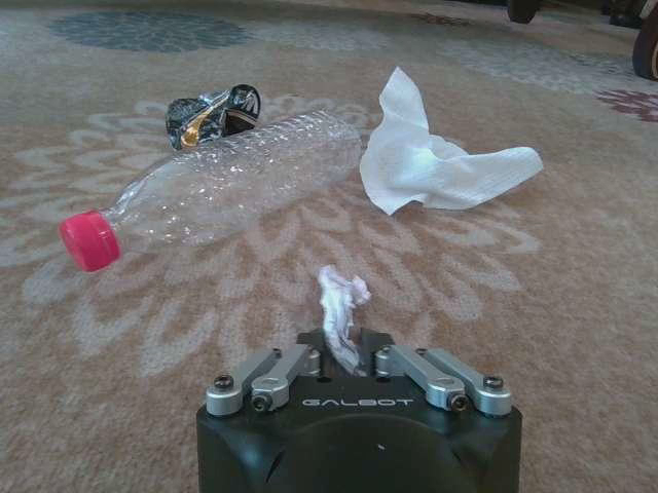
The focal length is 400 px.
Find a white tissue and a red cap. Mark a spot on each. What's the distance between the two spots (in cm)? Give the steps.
White tissue: pixel (409, 164), depth ≈ 34.0 cm
Red cap: pixel (87, 235), depth ≈ 20.9 cm
Offset in the image plane ≈ 20.6 cm
Depth offset = 34.0 - 20.9 = 13.1 cm
Distance = √(offset in the image plane² + depth offset²) = √(20.6² + 13.1²) = 24.4 cm
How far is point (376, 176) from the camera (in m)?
0.34
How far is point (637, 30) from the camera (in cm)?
146.9
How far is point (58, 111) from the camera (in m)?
0.43
